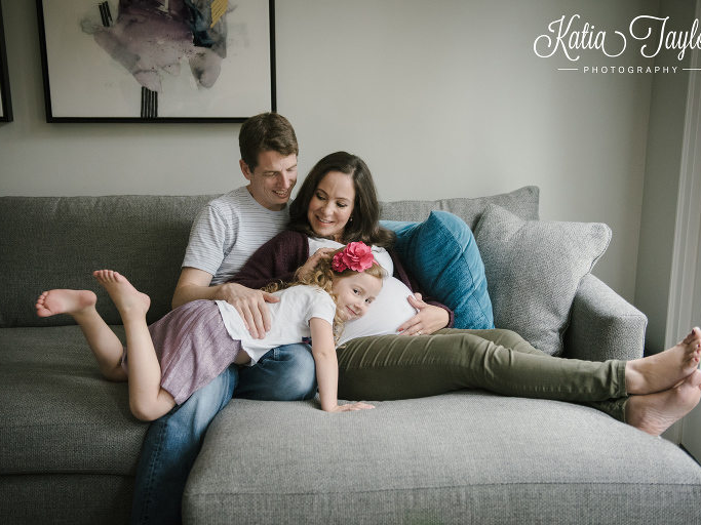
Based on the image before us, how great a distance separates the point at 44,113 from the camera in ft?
7.29

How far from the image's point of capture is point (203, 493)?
1032mm

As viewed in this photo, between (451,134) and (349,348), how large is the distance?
1.25 m

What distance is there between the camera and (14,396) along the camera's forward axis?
4.35 feet

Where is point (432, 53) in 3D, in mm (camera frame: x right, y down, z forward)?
(350, -891, 2288)

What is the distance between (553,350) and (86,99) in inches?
79.5

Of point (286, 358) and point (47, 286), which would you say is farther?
point (47, 286)

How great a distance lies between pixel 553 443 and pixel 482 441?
146 mm

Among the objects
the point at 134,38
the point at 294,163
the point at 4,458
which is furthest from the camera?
the point at 134,38

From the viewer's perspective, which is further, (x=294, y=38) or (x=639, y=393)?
(x=294, y=38)

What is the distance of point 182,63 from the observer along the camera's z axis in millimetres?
2176

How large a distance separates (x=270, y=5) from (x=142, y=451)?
1748 millimetres

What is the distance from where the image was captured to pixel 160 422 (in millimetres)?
1248

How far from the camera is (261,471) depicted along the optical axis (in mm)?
1067

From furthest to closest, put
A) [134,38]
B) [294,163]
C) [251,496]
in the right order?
1. [134,38]
2. [294,163]
3. [251,496]

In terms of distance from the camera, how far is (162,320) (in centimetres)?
147

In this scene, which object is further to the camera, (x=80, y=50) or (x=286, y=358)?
(x=80, y=50)

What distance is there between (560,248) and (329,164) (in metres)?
0.78

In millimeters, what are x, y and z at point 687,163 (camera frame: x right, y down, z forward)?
(1185, -349, 1897)

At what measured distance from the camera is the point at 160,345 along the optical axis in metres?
1.38

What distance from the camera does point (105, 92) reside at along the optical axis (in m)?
2.18

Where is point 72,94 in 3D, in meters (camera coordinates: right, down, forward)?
(-1.14, -0.69, 2.18)

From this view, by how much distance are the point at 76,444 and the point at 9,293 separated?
0.90 metres
